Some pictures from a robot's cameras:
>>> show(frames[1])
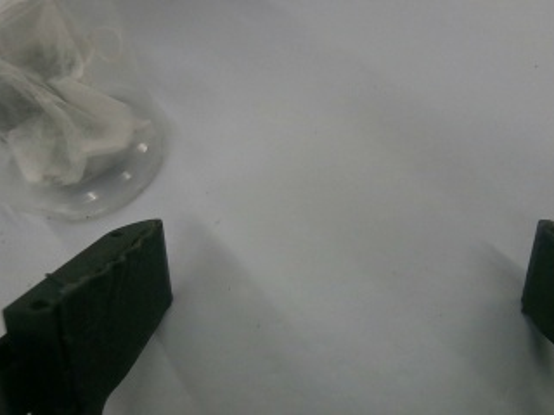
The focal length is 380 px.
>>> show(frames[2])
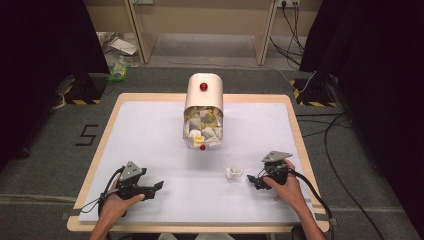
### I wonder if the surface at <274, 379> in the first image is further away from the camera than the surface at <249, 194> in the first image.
No.

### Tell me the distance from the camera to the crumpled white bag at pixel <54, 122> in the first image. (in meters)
0.098 metres.

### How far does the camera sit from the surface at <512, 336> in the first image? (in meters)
0.088 metres.

